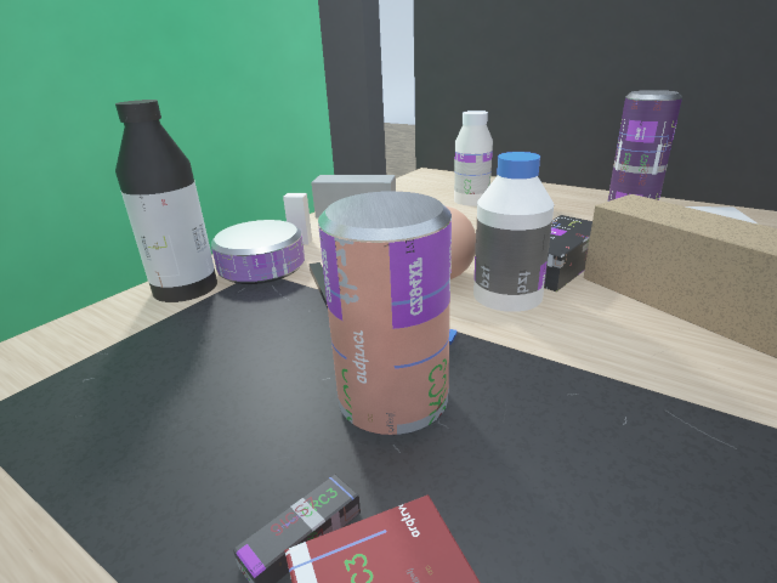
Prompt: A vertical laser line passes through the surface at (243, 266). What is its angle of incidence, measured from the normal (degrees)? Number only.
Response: 90

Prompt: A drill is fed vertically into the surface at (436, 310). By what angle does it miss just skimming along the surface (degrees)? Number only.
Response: 0

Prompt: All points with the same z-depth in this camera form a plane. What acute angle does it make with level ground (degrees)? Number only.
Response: 62

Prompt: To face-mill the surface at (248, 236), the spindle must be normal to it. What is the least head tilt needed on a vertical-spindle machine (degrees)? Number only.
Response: 0

